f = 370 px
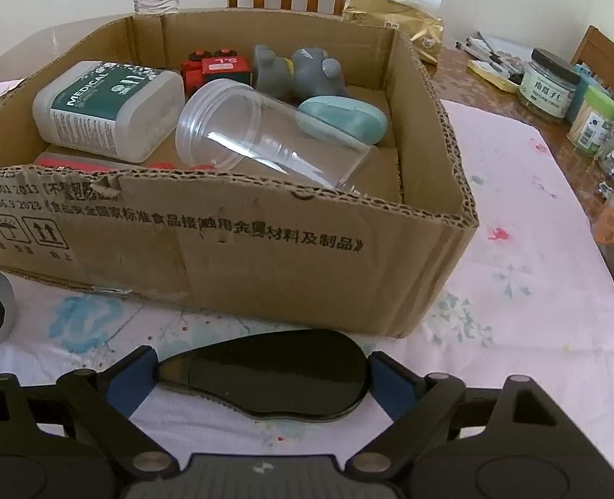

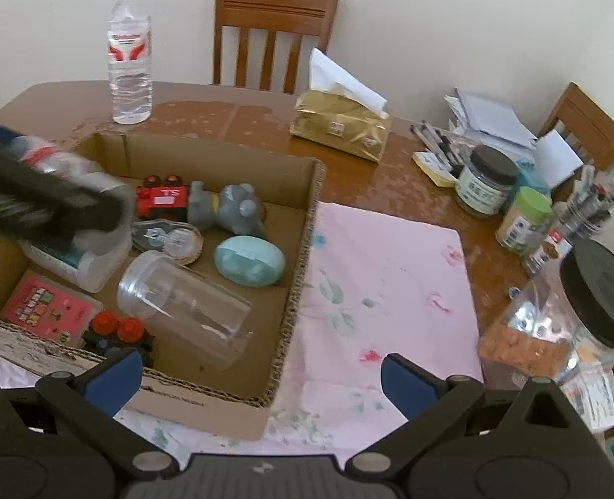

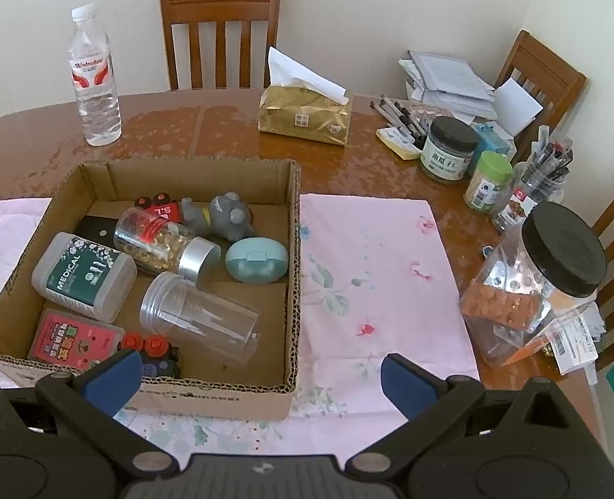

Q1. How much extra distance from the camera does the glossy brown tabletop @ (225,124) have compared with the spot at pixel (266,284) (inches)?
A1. 8.0 inches

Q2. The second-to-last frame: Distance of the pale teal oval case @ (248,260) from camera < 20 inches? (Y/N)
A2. Y

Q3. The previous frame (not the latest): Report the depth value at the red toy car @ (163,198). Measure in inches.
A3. 12.7 inches

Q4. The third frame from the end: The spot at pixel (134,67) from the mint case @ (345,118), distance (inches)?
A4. 5.4 inches

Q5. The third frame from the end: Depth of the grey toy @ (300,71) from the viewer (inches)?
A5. 9.5 inches

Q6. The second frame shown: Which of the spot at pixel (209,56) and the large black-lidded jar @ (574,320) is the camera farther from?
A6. the spot at pixel (209,56)

